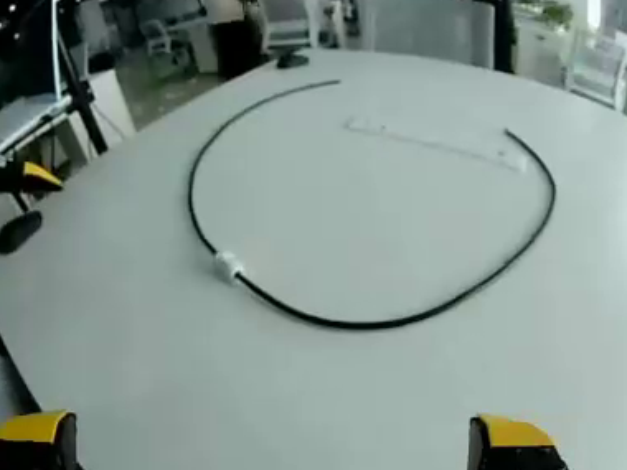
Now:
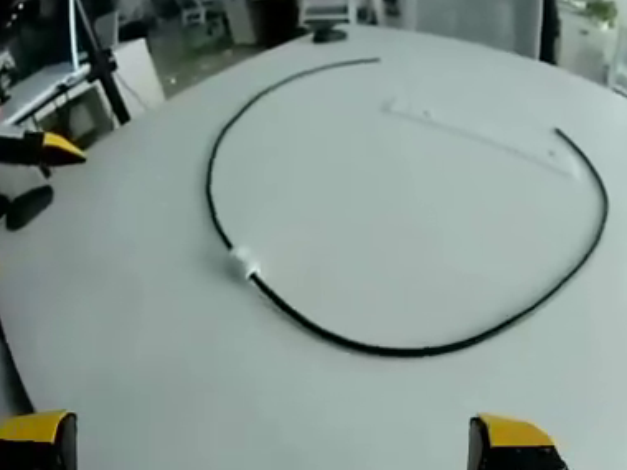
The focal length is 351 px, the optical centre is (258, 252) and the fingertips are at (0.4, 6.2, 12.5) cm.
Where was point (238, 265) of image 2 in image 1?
[223, 267]
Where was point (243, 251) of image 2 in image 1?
[227, 255]
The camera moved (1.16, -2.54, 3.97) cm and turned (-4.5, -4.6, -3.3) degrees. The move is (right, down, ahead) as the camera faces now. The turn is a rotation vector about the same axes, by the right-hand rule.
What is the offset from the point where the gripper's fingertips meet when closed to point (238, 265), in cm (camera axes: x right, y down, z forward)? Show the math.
In image 1: (223, 267)
Lens distortion: small
Without the rotation = (223, 267) rotated by (4.5, 4.6, 3.3) degrees = (251, 238)
Disparity in y = 238 - 265 = -27 px
Pixels from centre = 238 - 252 = -14 px
Depth = (focal length * move down - pixels from centre * move ahead) / disparity = (351 * (-2.54) - (-14) * 3.97) / (-27) = (-891.54 - (-55.58)) / (-27) = -835.96 / (-27) = 31.0 cm
Right of the camera = (x - centre x) * depth / focal length = (238 - 258) * 31.0 / 351 = -1.8 cm
Down from the camera = (y - centre y) * depth / focal length = (265 - 252) * 31.0 / 351 = 1.1 cm
From the fingertips = (right, down, depth) - fingertips = (-1.8, 1.1, 31.0) - (0.4, 6.2, 12.5) = (-2.2, -5.1, 18.5) cm
Would the fingertips close on that exact spot? no
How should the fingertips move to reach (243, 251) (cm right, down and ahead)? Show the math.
In image 1: (227, 255)
Lens distortion: small
Without the rotation = (227, 255) rotated by (4.5, 4.6, 3.3) degrees = (256, 226)
Disparity in y = 226 - 251 = -25 px
Pixels from centre = 226 - 252 = -26 px
Depth = (focal length * move down - pixels from centre * move ahead) / disparity = (351 * (-2.54) - (-26) * 3.97) / (-25) = (-891.54 - (-103.22)) / (-25) = -788.32 / (-25) = 31.5 cm
Right of the camera = (x - centre x) * depth / focal length = (243 - 258) * 31.5 / 351 = -1.3 cm
Down from the camera = (y - centre y) * depth / focal length = (251 - 252) * 31.5 / 351 = -0.1 cm
From the fingertips = (right, down, depth) - fingertips = (-1.3, -0.1, 31.5) - (0.4, 6.2, 12.5) = (-1.7, -6.3, 19.0) cm
Would the fingertips close on that exact spot? no
